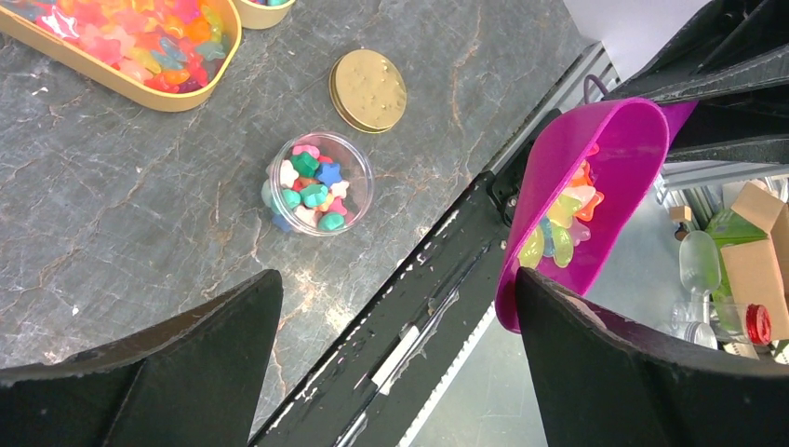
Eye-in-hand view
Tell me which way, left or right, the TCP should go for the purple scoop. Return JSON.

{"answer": "right"}

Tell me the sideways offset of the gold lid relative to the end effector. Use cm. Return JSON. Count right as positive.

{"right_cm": -2.8}

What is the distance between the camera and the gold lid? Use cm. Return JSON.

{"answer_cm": 40.2}

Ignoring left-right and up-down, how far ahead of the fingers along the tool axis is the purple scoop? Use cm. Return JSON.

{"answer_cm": 6.4}

